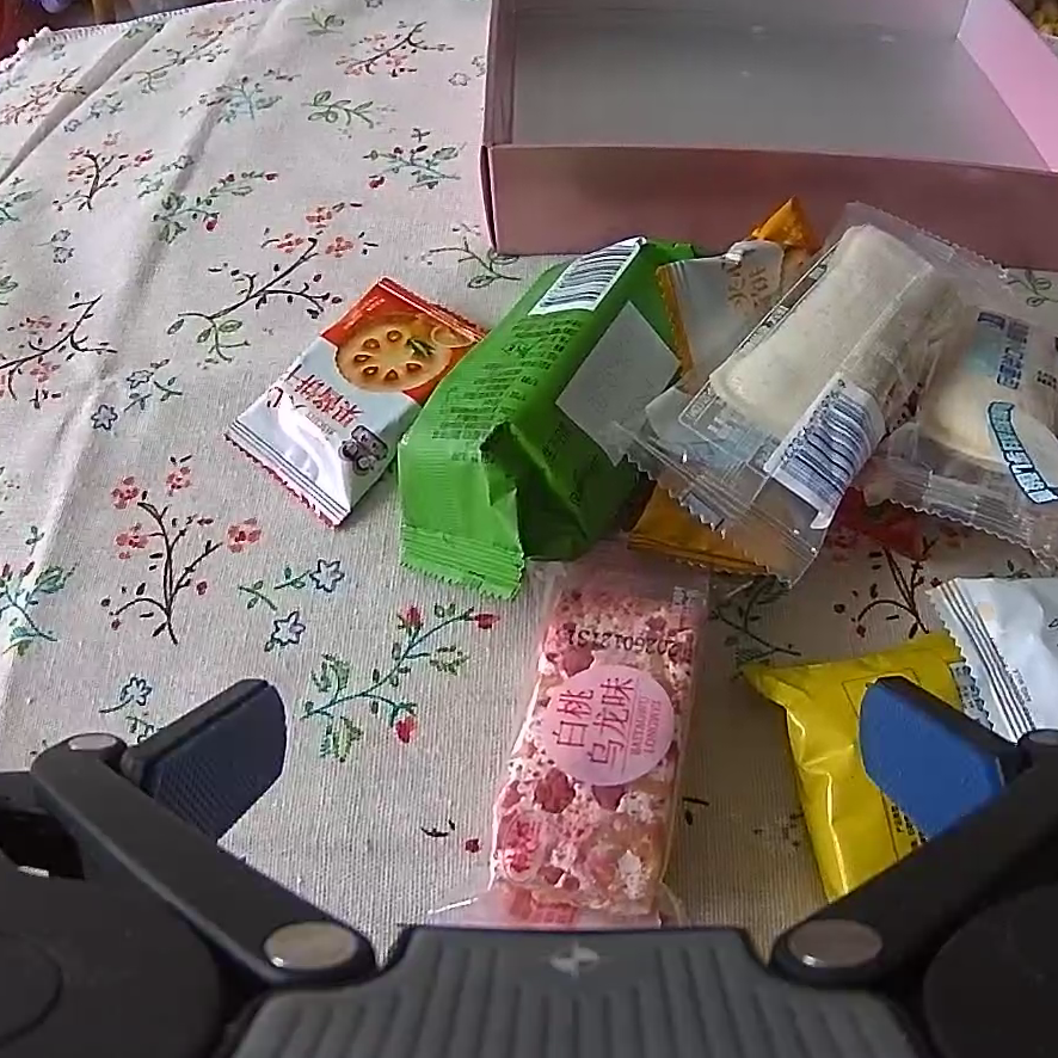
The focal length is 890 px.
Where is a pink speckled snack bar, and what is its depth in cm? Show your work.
Pixel: (598, 748)
Edges: (526, 720), (681, 754)
Apparent span = √((681 − 526)² + (754 − 720)²) = 159 px
True span ≈ 3.4 cm
Distance from the camera = focal length × true span ÷ apparent span = 890 × 3.4 ÷ 159 = 19.0 cm
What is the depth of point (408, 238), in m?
0.308
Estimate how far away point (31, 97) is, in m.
0.393
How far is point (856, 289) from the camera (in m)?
0.220
